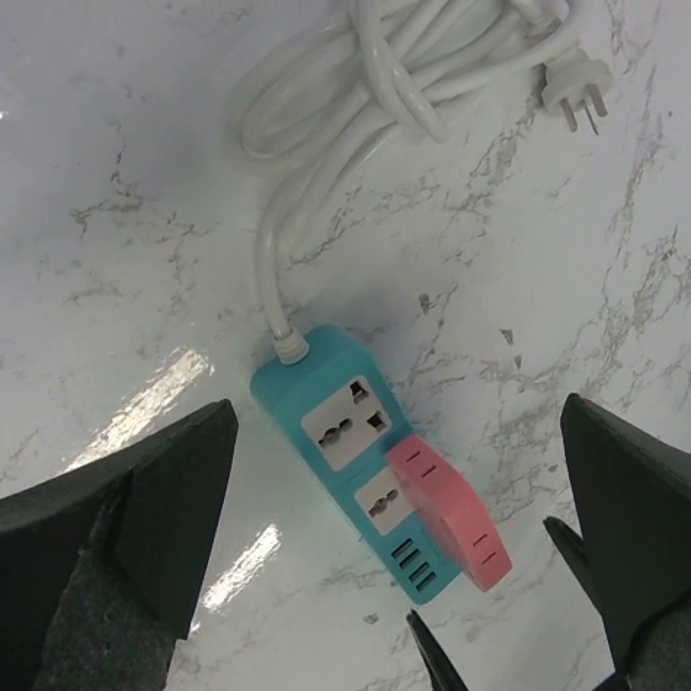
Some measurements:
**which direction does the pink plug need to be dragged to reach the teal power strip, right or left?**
left

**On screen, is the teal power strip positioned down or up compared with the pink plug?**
up

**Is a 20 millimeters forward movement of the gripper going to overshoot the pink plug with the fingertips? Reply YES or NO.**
YES

